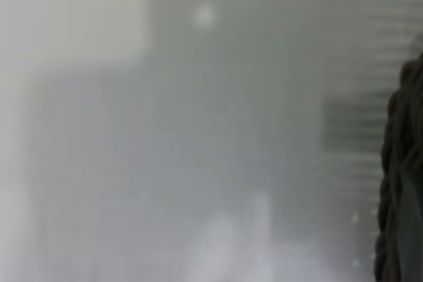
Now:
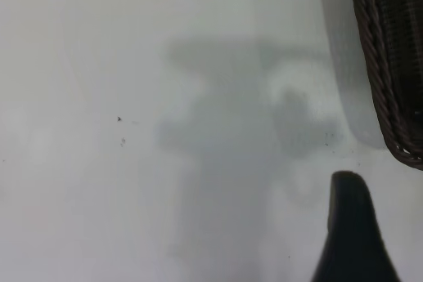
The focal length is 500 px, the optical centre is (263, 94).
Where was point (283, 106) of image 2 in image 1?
[158, 234]
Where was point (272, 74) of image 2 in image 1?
[146, 162]
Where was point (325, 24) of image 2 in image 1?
[296, 73]
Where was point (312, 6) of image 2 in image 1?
[277, 27]
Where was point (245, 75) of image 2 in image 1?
[78, 154]
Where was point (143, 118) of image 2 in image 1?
out of view
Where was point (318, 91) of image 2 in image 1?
[244, 212]
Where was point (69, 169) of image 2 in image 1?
out of view
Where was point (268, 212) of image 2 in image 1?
out of view
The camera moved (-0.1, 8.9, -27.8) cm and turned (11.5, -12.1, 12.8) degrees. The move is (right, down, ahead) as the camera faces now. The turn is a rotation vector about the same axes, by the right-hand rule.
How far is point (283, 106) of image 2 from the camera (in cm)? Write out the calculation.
Match in image 1: (158, 234)
Lens distortion: small
Corrected for the turn = (158, 234) rotated by (-11.5, 12.1, -12.8) degrees = (308, 356)
Disparity in y = 356 − 106 = 250 px
Pixels from centre = 356 − 94 = 262 px
Depth = (focal length × move down − pixels from centre × move ahead) / disparity = (500 × 8.9 − 262 × (-27.8)) / 250 = (4450 − (-7283.6)) / 250 = 11733.6 / 250 = 46.9 cm
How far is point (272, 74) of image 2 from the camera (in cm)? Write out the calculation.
Match in image 1: (146, 162)
Lens distortion: small
Corrected for the turn = (146, 162) rotated by (-11.5, 12.1, -12.8) degrees = (280, 279)
Disparity in y = 279 − 74 = 205 px
Pixels from centre = 279 − 94 = 185 px
Depth = (focal length × move down − pixels from centre × move ahead) / disparity = (500 × 8.9 − 185 × (-27.8)) / 205 = (4450 − (-5143)) / 205 = 9593 / 205 = 46.8 cm
